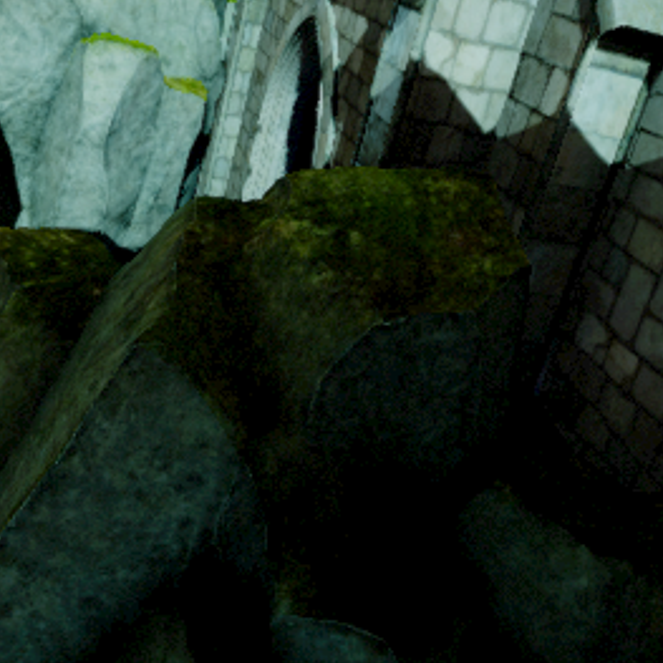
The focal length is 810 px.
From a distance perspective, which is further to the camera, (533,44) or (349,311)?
(533,44)

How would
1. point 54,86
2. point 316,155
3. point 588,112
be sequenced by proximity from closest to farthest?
point 588,112 < point 316,155 < point 54,86

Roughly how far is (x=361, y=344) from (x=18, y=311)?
8.74 feet

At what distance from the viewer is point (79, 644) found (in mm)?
5504

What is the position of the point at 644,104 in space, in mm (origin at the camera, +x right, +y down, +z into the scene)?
(2622, -1925, 6448)

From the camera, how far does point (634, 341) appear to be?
653 cm

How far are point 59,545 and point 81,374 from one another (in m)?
1.02

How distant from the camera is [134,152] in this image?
40.1 feet

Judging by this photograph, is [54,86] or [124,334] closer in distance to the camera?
[124,334]

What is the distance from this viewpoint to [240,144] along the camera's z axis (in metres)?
13.4

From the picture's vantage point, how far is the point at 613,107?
641 centimetres

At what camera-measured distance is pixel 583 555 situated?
213 inches

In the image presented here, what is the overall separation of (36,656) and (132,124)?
27.0ft

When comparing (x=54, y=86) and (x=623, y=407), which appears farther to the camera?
(x=54, y=86)

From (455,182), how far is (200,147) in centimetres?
911

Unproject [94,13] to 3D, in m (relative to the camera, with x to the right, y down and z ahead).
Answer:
(-3.45, -4.67, 11.29)

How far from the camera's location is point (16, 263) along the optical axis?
669 centimetres

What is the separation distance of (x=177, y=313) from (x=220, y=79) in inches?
363

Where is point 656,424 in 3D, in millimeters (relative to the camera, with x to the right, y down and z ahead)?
(2506, 667, 6288)

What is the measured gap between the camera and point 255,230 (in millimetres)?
5681

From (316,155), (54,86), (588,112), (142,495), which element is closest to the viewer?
(142,495)

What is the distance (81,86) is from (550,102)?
7351mm

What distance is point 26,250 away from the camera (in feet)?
22.5
